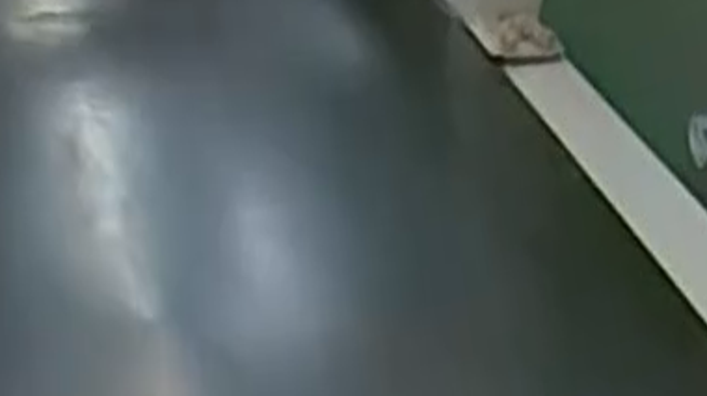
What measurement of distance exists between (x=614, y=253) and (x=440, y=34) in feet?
0.792

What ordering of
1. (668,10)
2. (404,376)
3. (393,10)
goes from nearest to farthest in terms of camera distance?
(393,10) < (404,376) < (668,10)

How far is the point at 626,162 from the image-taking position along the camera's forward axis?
0.564m

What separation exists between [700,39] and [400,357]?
43.5 centimetres

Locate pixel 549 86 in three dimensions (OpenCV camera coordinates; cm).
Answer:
(10.0, -5.7, 71.4)

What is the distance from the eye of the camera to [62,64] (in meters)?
0.978

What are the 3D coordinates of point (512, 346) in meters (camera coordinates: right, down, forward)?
(0.076, 0.071, 0.667)

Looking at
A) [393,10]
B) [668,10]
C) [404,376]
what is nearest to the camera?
[393,10]

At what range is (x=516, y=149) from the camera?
62.5 centimetres

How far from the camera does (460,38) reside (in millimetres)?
769

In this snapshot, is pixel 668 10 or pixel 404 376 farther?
pixel 668 10

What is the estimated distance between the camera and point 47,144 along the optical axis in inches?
39.71

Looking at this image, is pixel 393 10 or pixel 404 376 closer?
pixel 393 10

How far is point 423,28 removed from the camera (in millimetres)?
821

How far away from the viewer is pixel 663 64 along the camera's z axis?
121.1cm

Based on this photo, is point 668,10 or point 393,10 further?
point 668,10

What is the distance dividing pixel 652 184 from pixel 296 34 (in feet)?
1.232

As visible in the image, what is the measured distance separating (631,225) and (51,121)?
0.525 m

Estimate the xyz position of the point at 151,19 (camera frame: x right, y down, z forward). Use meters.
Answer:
(-0.127, -0.112, 0.884)

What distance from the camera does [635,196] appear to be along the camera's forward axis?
56.4cm

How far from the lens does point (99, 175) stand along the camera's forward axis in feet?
3.662

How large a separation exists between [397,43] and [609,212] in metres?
0.300

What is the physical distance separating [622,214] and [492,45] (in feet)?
0.587
